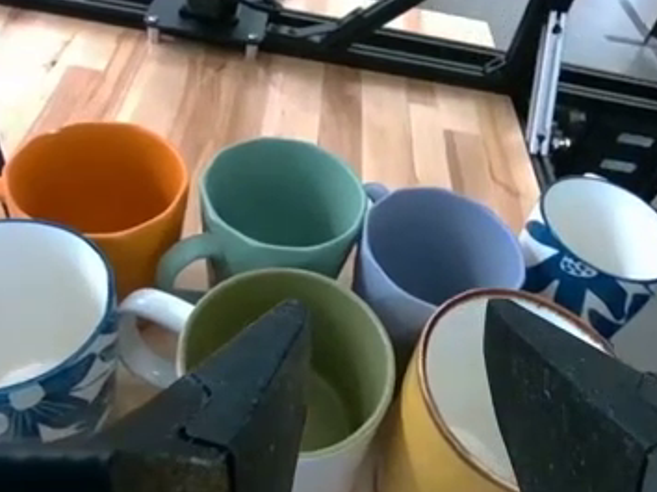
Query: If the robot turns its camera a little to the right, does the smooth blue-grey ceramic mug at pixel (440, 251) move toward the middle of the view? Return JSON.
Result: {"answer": "yes"}
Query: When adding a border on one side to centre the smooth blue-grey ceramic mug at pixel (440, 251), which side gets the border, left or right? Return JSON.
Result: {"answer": "right"}
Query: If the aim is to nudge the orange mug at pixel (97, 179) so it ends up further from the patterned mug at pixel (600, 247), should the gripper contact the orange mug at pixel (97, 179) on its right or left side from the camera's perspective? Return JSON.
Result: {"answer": "right"}
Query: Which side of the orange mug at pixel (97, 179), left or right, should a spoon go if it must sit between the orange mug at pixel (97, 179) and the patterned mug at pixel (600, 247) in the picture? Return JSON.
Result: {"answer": "right"}
